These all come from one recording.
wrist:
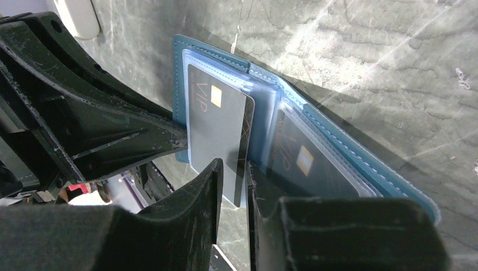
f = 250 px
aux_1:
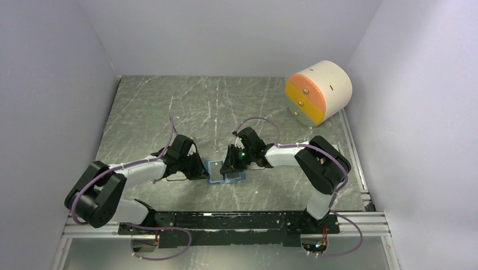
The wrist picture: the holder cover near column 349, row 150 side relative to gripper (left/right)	Right
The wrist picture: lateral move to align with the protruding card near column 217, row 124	1.0cm left
